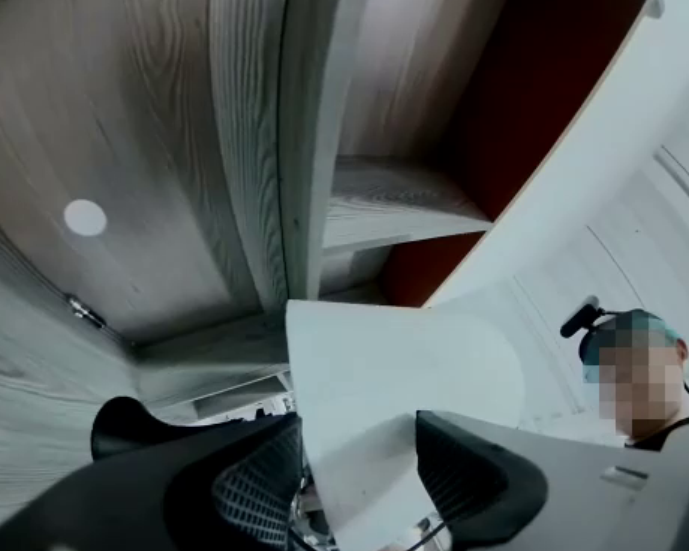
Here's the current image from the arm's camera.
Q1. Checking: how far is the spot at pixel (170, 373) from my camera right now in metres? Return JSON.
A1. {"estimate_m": 0.346}

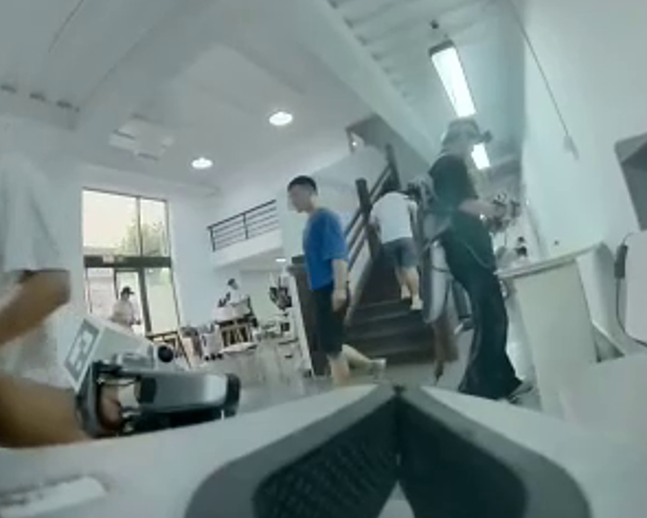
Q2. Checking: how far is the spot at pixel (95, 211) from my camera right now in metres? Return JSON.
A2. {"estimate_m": 4.217}

